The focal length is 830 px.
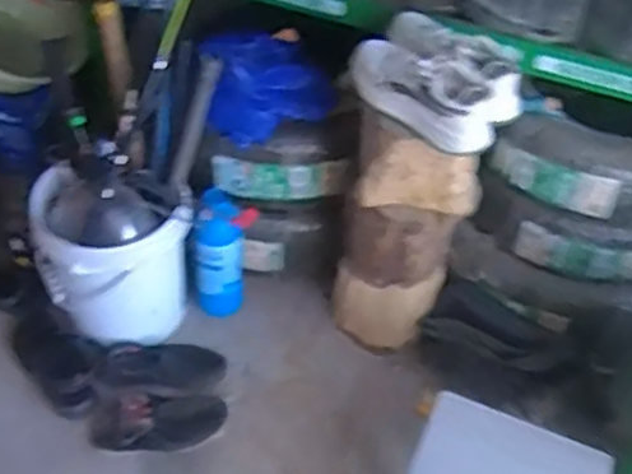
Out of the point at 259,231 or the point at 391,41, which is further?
the point at 259,231

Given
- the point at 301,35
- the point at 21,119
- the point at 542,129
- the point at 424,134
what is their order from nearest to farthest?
the point at 424,134, the point at 542,129, the point at 301,35, the point at 21,119

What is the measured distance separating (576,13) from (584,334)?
0.637 meters

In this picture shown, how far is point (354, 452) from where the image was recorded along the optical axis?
60.71 inches

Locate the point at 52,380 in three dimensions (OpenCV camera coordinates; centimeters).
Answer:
(-50.9, 27.7, 159.1)

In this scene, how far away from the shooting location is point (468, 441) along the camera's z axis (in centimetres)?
135.3

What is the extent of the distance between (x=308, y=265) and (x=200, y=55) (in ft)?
1.796

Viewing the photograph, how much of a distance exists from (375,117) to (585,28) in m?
0.365

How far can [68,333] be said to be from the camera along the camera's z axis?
1.624 metres

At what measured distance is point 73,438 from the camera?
154.4 cm

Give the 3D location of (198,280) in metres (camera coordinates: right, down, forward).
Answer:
(-0.235, 0.088, 1.651)

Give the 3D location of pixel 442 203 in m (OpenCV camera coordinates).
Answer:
(0.216, -0.058, 1.429)

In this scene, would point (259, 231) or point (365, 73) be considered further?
point (259, 231)

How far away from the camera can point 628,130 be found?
149.4 cm

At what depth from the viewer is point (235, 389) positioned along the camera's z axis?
5.335 feet

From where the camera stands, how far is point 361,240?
155.2 centimetres

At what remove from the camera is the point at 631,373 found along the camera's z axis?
1.636m

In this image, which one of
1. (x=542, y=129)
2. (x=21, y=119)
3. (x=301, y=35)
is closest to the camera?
(x=542, y=129)

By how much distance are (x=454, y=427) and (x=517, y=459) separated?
11.0 cm

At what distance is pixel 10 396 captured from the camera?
158.9cm

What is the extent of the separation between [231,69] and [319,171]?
0.270 m

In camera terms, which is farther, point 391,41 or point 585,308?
point 585,308

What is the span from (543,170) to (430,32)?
0.337m
